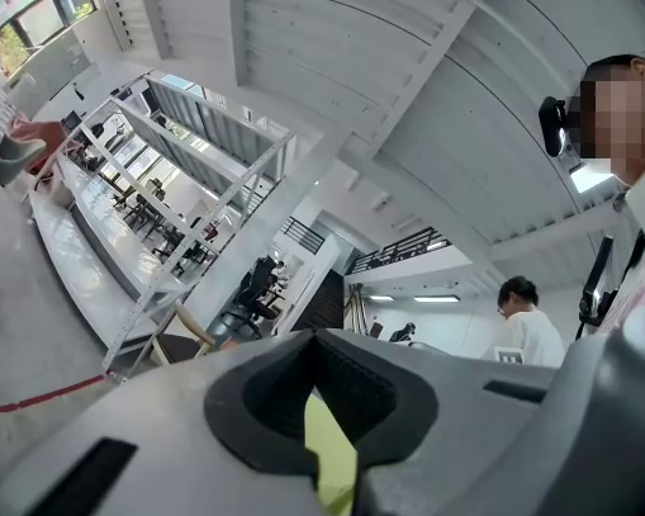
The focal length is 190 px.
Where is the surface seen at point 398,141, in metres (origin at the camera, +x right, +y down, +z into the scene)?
(0.874, -1.283, 1.827)

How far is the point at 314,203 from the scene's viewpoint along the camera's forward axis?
8.461 meters

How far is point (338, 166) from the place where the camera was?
7002 millimetres

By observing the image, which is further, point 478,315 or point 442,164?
point 478,315

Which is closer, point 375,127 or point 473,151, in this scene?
point 473,151

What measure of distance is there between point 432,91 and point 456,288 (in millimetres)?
3924

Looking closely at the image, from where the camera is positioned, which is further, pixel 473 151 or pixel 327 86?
pixel 327 86

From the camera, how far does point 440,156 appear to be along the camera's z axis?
67.49 inches

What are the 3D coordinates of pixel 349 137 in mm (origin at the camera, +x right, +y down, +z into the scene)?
(347, -1474, 2061)

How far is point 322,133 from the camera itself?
197.3 centimetres

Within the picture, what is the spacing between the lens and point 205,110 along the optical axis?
127.4 cm

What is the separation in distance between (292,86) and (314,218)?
6731 millimetres

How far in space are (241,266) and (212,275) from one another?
0.825ft

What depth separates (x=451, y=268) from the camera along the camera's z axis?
2.948m

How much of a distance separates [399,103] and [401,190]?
3.360 feet

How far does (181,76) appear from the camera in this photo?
1.868 metres

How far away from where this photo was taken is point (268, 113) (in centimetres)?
201.8
